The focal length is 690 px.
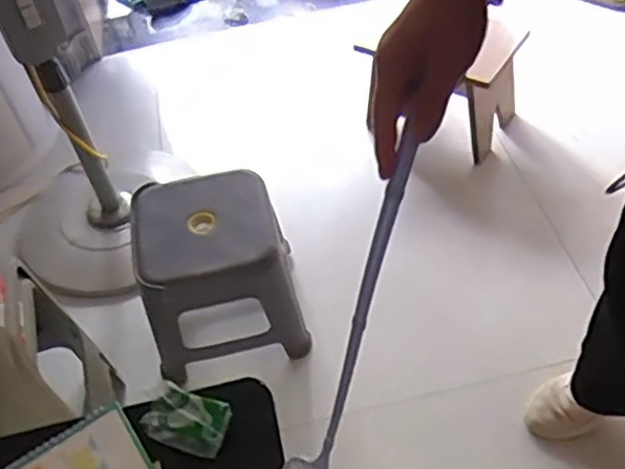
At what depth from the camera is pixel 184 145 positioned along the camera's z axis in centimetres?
186.2

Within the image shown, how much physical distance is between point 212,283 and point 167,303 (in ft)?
0.256

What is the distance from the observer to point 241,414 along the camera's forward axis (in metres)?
0.726

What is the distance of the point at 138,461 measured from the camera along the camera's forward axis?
2.307 ft

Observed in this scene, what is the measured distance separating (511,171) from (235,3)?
112.1cm

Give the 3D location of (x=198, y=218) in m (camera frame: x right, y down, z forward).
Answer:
(-0.190, -0.026, 1.155)

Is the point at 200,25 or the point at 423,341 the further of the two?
the point at 200,25

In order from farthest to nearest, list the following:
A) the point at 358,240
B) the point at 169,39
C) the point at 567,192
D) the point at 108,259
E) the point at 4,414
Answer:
the point at 169,39 → the point at 358,240 → the point at 567,192 → the point at 108,259 → the point at 4,414

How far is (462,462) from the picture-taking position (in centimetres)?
111.3

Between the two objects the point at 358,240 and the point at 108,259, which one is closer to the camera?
the point at 108,259

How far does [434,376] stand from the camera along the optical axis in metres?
1.459

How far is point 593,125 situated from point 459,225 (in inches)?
15.59

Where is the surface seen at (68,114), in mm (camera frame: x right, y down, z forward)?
(-455, -223, 1287)

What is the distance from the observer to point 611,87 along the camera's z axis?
62.02 inches

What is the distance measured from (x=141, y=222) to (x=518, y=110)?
2.969ft

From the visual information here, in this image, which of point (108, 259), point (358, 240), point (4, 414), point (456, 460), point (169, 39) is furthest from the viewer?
point (169, 39)

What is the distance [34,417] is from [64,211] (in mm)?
713

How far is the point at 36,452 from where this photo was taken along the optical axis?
0.717 m

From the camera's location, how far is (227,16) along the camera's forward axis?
7.043 ft

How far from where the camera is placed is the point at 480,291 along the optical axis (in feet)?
4.962

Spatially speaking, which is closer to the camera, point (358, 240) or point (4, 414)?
point (4, 414)

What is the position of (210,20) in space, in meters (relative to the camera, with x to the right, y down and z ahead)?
(-0.316, -0.661, 2.128)

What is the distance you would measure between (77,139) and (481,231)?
0.874 metres
